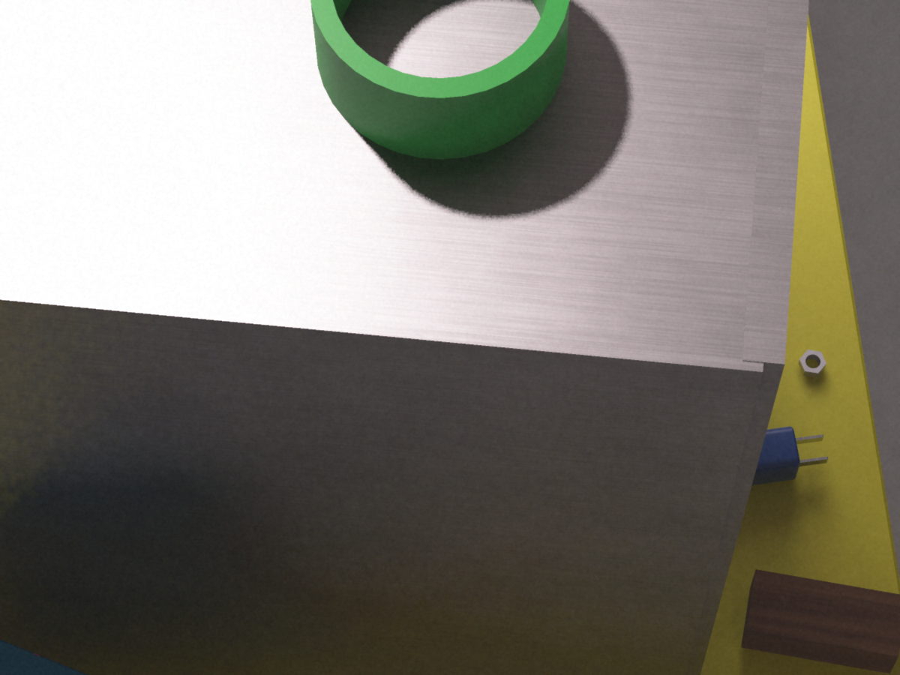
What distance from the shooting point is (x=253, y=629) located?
53.55 inches

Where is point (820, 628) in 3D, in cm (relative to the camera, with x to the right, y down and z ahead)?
(19.2, 15.1, 148.4)

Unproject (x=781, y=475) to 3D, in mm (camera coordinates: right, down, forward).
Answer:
(177, 74, 1537)

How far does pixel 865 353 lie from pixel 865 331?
0.02 m

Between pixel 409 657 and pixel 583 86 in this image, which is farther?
pixel 409 657

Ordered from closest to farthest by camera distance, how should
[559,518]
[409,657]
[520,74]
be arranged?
[520,74]
[559,518]
[409,657]

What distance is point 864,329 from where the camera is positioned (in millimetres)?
2322

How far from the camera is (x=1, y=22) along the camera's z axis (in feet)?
3.44

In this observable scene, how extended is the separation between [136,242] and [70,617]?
0.40 metres

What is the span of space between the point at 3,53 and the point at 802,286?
660mm

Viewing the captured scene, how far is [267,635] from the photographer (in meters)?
1.37

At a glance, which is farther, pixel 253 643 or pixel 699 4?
pixel 253 643

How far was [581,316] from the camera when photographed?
1002mm

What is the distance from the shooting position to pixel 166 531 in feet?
4.05

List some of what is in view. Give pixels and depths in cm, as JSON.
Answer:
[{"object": "nut", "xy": [814, 356], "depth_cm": 157.2}]

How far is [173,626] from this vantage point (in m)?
1.37

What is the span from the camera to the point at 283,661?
140.8 centimetres

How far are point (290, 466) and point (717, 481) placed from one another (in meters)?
0.17
